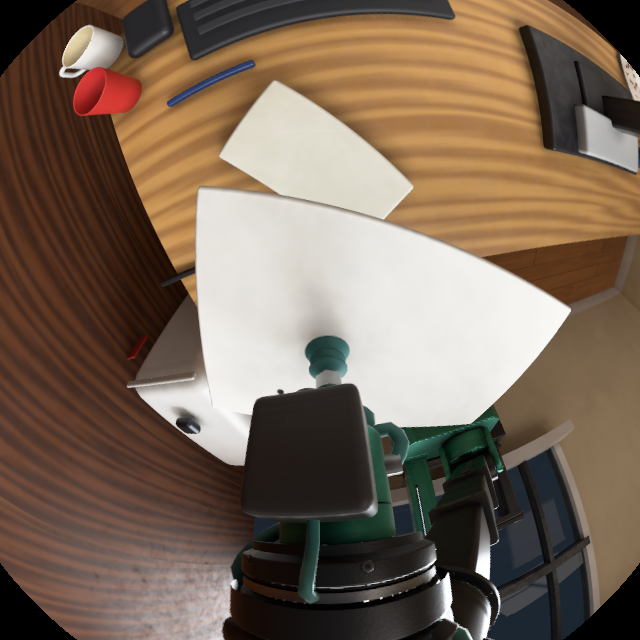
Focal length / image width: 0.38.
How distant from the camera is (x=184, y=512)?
54.5cm

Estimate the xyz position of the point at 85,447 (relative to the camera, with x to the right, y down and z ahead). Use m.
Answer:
(-0.569, 0.309, 0.328)

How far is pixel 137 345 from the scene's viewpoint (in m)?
0.59

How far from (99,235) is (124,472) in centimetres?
69.2

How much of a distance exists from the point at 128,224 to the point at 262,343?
877 millimetres

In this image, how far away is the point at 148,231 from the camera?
28.46 inches

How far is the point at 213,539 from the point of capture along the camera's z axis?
593 mm

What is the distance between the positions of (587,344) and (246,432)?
2353mm

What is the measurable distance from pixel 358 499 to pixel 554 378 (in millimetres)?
1877

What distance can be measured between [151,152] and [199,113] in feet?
0.35

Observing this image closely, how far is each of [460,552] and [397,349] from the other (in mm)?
161

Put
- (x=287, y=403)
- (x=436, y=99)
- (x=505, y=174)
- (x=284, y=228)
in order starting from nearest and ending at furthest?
(x=287, y=403)
(x=284, y=228)
(x=436, y=99)
(x=505, y=174)

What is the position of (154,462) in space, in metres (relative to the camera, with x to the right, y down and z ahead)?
(-0.510, 0.439, 0.532)

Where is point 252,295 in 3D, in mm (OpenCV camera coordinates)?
(-31, -11, 110)

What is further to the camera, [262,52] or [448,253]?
[262,52]

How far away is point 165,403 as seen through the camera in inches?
20.27

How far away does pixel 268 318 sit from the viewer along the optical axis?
0.12 metres

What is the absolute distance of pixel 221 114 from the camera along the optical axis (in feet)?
0.82

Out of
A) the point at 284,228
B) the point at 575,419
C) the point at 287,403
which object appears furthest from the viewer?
the point at 575,419

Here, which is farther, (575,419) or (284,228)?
(575,419)

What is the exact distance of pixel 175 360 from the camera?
0.52 metres

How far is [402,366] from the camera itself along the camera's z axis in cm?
14.4

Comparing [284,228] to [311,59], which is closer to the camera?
[284,228]
